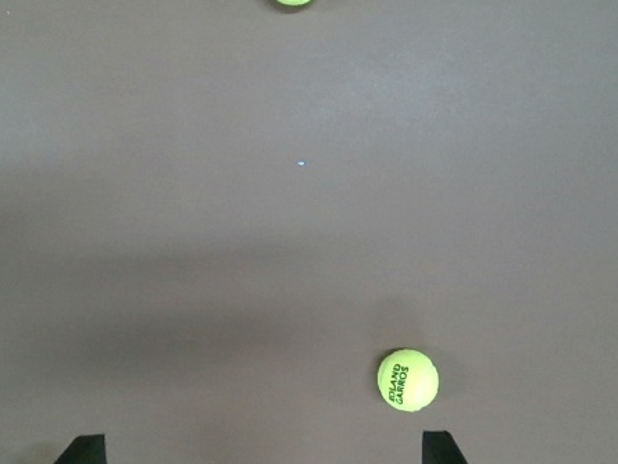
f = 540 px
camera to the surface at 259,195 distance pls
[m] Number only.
0.617
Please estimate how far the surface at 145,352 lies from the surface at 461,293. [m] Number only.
0.385
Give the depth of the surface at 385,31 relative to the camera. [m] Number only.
0.590
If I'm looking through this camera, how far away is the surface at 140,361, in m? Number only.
0.647
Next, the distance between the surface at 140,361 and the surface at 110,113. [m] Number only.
0.296
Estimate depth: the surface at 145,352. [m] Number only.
0.645
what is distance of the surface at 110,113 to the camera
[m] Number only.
0.605
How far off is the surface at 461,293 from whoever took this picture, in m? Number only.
0.631
